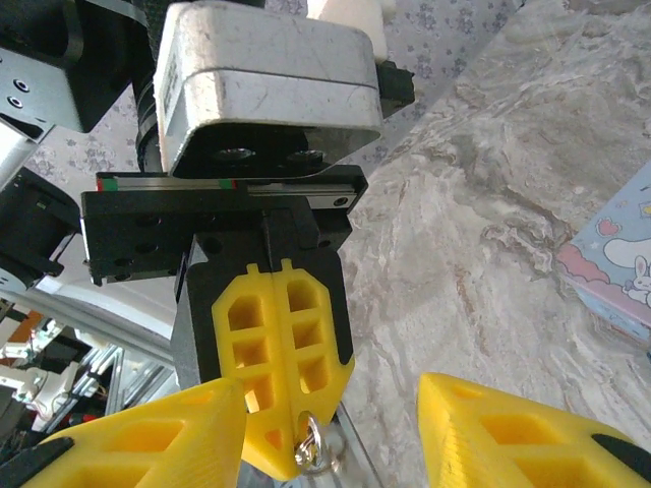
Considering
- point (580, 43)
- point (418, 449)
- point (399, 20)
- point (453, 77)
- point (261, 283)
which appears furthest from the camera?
point (453, 77)

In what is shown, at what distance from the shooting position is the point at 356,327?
1.788 feet

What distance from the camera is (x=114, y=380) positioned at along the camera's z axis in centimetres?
106.6

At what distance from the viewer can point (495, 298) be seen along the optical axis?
0.42 meters

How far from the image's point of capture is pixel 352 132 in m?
0.08

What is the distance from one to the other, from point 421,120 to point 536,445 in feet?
2.38

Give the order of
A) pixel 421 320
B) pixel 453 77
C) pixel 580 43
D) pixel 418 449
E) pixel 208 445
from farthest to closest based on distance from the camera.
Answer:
pixel 453 77
pixel 580 43
pixel 421 320
pixel 418 449
pixel 208 445

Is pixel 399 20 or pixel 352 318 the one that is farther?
pixel 399 20

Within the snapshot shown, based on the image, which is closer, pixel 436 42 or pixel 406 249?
pixel 406 249

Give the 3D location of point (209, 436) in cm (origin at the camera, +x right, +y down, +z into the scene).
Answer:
(-2.1, 3.4, 6.9)

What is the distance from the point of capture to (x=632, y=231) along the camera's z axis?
0.29 m

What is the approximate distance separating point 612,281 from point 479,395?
0.27 m

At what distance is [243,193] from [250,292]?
0.03m

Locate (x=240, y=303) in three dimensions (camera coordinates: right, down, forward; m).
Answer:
(-0.026, 0.018, 0.120)

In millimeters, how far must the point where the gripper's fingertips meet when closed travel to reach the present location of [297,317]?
36

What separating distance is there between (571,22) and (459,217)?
1.169ft

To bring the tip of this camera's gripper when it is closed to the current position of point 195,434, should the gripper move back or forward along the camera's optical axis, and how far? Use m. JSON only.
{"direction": "back", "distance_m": 0.028}

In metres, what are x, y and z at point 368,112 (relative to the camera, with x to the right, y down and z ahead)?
(0.009, -0.027, 0.082)

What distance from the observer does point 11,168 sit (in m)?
0.24

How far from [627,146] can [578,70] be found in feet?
0.56

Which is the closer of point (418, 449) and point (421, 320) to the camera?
point (418, 449)

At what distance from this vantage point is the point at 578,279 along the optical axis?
300mm

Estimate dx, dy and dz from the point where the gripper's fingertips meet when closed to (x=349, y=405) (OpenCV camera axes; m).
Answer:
(0.026, 0.159, 0.386)

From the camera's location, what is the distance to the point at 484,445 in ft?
0.20

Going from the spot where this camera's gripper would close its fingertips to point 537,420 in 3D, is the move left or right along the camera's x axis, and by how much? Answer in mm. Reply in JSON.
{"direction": "right", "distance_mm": 36}

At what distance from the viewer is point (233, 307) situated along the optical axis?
11.8cm

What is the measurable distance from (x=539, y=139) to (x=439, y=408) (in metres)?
0.52
